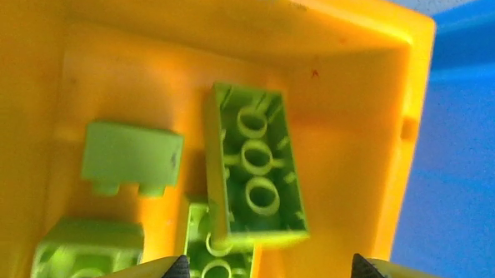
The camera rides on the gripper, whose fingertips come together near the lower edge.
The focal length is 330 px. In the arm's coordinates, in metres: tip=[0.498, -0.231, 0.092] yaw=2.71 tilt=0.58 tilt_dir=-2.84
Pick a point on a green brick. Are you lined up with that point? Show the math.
Green brick: at (122, 153)
Going straight down, the gripper lands at: (247, 251)
Offset right in the image ≈ -0.037 m
Offset up in the image ≈ 0.033 m
Image right, in the arm's axes = (cos(yaw), sin(yaw)) = (cos(2.71), sin(2.71)) = (-0.908, 0.418)
Image up, in the arm's axes = (-sin(yaw), cos(yaw)) = (-0.418, -0.908)
Move = offset right * image right + offset up * image up = -0.037 * (-0.908, 0.418) + 0.033 * (-0.418, -0.908) = (0.020, -0.045) m
Goal = tip + move = (0.498, -0.231) + (0.020, -0.045) = (0.518, -0.276) m
Distance to move = sqrt(0.020^2 + (-0.045)^2) = 0.049 m
Lined up (within 0.02 m)? 0.049 >= 0.02, so no
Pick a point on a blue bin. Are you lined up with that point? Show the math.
Blue bin: at (465, 230)
Going straight down, the gripper lands at: (247, 251)
Offset right in the image ≈ 0.083 m
Offset up in the image ≈ 0.002 m
Image right, in the arm's axes = (cos(yaw), sin(yaw)) = (cos(2.71), sin(2.71)) = (-0.908, 0.418)
Image up, in the arm's axes = (-sin(yaw), cos(yaw)) = (-0.418, -0.908)
Move = offset right * image right + offset up * image up = 0.083 * (-0.908, 0.418) + 0.002 * (-0.418, -0.908) = (-0.076, 0.033) m
Goal = tip + move = (0.498, -0.231) + (-0.076, 0.033) = (0.422, -0.198) m
Distance to move = sqrt((-0.076)^2 + 0.033^2) = 0.083 m
Lined up (within 0.02 m)? 0.083 >= 0.02, so no
